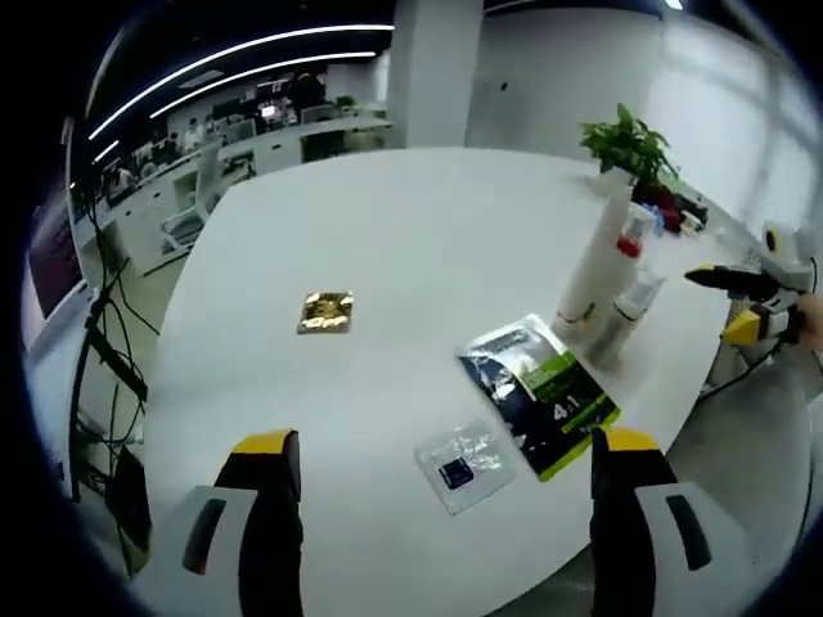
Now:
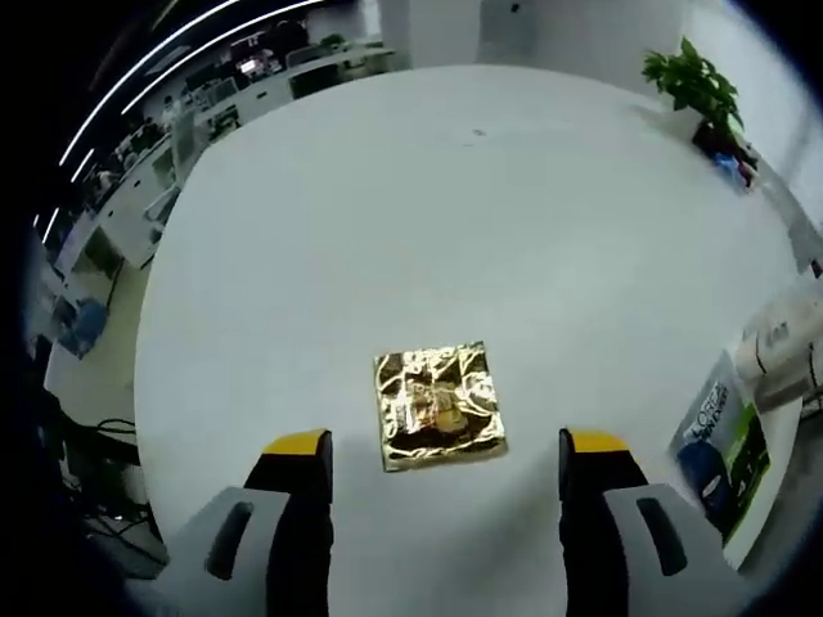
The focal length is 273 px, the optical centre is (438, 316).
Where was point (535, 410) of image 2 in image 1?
[367, 319]
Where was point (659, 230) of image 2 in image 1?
[503, 254]
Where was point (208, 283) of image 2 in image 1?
[234, 266]
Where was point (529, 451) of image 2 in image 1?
[359, 333]
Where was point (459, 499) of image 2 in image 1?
[322, 347]
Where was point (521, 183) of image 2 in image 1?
[409, 232]
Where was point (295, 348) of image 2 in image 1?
[275, 292]
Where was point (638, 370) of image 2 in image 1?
[436, 313]
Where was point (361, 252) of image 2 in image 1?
[315, 260]
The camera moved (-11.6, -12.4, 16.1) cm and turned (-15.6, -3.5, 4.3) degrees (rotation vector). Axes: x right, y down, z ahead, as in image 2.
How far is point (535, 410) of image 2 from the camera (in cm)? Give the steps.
Match in image 1: (367, 319)
Lens distortion: too large to triangulate
Depth by eye: about 13.4 cm
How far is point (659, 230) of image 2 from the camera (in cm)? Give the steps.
Match in image 1: (503, 254)
Lens distortion: too large to triangulate
Depth by eye: about 20.5 cm
